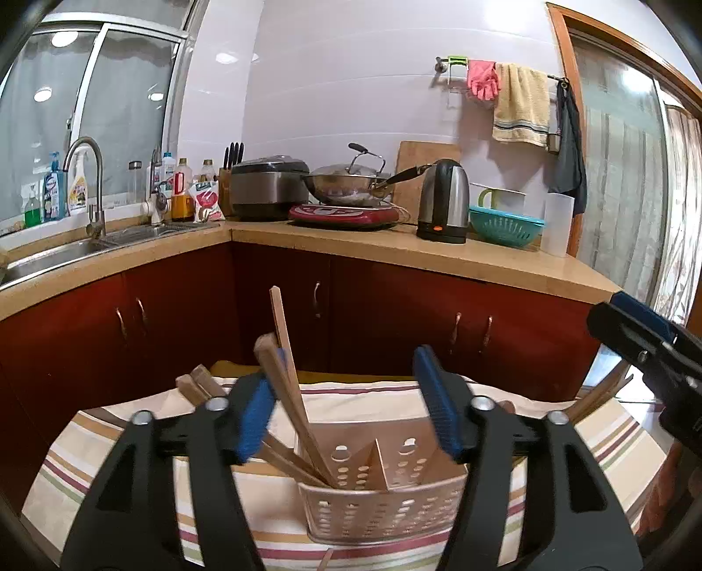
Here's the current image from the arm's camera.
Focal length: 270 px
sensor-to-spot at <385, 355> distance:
0.67 meters
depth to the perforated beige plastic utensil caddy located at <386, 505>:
0.14 meters
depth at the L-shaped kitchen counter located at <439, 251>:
0.59 meters
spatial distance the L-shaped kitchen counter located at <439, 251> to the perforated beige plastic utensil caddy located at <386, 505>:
0.53 meters
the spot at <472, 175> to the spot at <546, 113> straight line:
0.44 meters
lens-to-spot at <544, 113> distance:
0.68 meters
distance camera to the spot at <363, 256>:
0.62 meters
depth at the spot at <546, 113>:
0.68 meters
